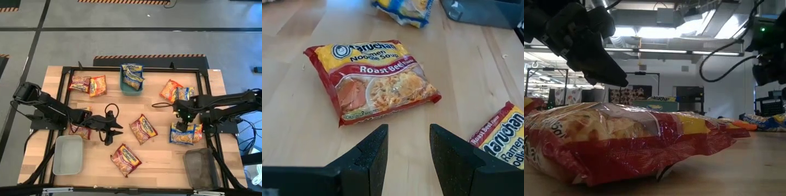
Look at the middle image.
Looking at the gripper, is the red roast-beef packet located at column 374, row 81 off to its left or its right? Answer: Left
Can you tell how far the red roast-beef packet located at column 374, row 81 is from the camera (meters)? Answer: 0.197 metres
